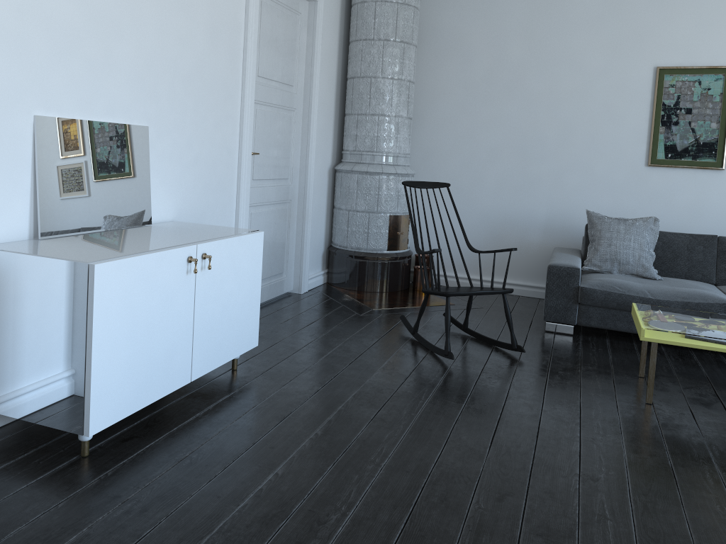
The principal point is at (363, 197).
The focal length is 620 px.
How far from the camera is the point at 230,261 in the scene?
2.97 m

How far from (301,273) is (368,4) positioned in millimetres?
2316

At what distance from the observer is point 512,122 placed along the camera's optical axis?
18.1 feet

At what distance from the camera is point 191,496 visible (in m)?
2.06

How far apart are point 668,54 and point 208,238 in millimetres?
5665

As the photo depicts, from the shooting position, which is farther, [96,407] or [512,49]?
[512,49]

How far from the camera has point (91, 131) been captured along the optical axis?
281 centimetres

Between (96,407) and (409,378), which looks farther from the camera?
(409,378)

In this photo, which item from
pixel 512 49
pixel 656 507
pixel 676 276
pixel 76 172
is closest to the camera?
pixel 656 507

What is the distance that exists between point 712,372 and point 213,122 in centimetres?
332

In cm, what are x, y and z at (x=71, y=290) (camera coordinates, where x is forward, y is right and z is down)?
(217, -101, 32)

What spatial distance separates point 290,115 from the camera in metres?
4.83

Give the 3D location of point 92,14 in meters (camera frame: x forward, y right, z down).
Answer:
(2.77, -1.20, -0.81)

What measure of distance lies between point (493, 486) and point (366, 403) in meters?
0.82

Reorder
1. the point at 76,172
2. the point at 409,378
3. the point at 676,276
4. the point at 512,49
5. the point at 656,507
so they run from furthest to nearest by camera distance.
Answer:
1. the point at 512,49
2. the point at 676,276
3. the point at 409,378
4. the point at 76,172
5. the point at 656,507

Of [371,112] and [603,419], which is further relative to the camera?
[371,112]

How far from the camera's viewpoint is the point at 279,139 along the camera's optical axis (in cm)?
468

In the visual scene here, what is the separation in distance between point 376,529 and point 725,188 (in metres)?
4.32

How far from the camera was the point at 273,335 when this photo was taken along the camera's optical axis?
12.8 feet

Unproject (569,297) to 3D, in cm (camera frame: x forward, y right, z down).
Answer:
(431, 143, 69)

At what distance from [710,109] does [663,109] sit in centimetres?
34

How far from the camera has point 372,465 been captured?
235 centimetres

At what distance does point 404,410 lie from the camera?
2.87 metres
